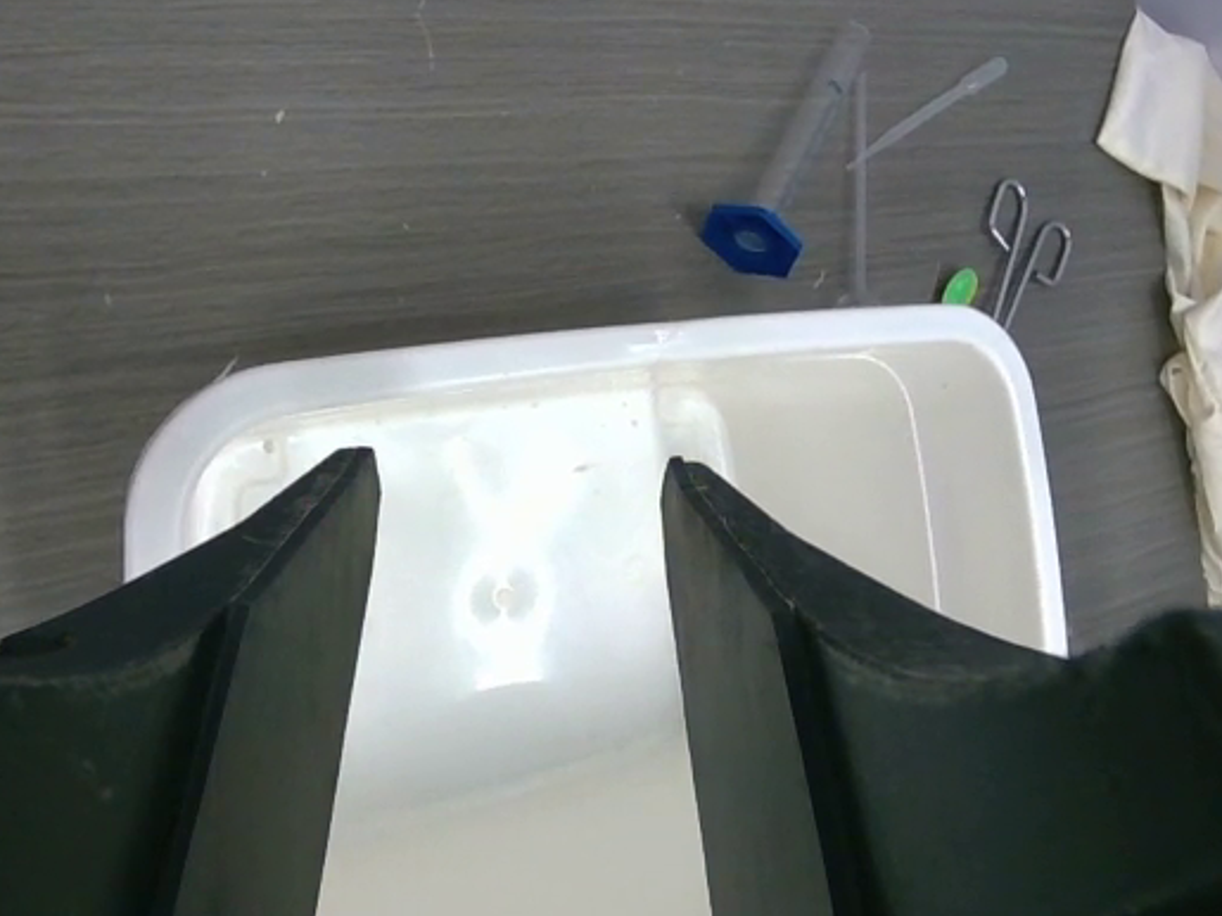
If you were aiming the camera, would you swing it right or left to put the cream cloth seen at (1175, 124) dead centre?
Right
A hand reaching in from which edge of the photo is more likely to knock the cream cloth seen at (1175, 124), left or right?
Right
